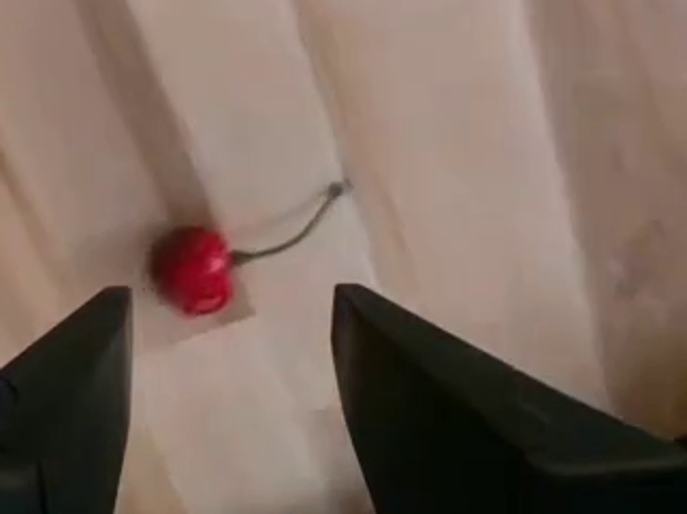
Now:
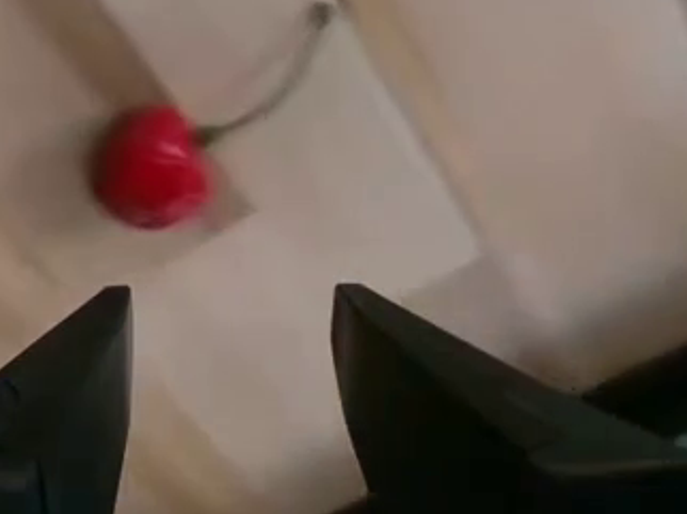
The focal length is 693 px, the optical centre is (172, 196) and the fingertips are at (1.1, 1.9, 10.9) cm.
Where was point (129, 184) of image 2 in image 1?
[177, 279]
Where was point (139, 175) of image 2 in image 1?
[186, 274]
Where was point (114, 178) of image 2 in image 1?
[165, 272]
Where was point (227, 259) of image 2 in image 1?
[228, 346]
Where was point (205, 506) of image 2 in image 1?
out of view
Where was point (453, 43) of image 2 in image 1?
[419, 229]
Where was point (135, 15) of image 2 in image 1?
[204, 151]
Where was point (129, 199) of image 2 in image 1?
[178, 291]
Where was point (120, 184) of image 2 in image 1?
[170, 277]
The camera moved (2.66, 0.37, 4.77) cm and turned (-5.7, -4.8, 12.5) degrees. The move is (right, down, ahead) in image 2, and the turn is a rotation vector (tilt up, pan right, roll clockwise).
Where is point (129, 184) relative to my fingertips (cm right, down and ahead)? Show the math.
Same point in image 1: (177, 279)
Lens distortion: small
Corrected for the turn = (177, 279) rotated by (5.7, 4.8, -12.5) degrees = (245, 201)
Shift in x = 245 - 129 = 116 px
Pixels from centre = 245 - 172 = 73 px
Depth = (focal length * move right - pixels from centre * move ahead) / shift = (693 * 2.66 - 73 * 4.77) / 116 = (1843.38 - 348.21) / 116 = 1495.17 / 116 = 12.9 cm
Right of the camera = (x - centre x) * depth / focal length = (129 - 172) * 12.9 / 693 = -0.8 cm
Down from the camera = (y - centre y) * depth / focal length = (184 - 196) * 12.9 / 693 = -0.2 cm
From the fingertips = (right, down, depth) - fingertips = (-0.8, -0.2, 12.9) - (1.1, 1.9, 10.9) = (-1.9, -2.1, 2.0) cm
Would the fingertips close on that exact spot? no
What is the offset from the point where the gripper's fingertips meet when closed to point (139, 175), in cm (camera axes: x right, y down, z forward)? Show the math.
Same point in image 1: (186, 274)
Lens distortion: small
Corrected for the turn = (186, 274) rotated by (5.7, 4.8, -12.5) degrees = (253, 194)
Shift in x = 253 - 139 = 114 px
Pixels from centre = 253 - 172 = 81 px
Depth = (focal length * move right - pixels from centre * move ahead) / shift = (693 * 2.66 - 81 * 4.77) / 114 = (1843.38 - 386.37) / 114 = 1457.01 / 114 = 12.8 cm
Right of the camera = (x - centre x) * depth / focal length = (139 - 172) * 12.8 / 693 = -0.6 cm
Down from the camera = (y - centre y) * depth / focal length = (175 - 196) * 12.8 / 693 = -0.4 cm
From the fingertips = (right, down, depth) - fingertips = (-0.6, -0.4, 12.8) - (1.1, 1.9, 10.9) = (-1.7, -2.3, 1.9) cm
Would the fingertips close on that exact spot? no
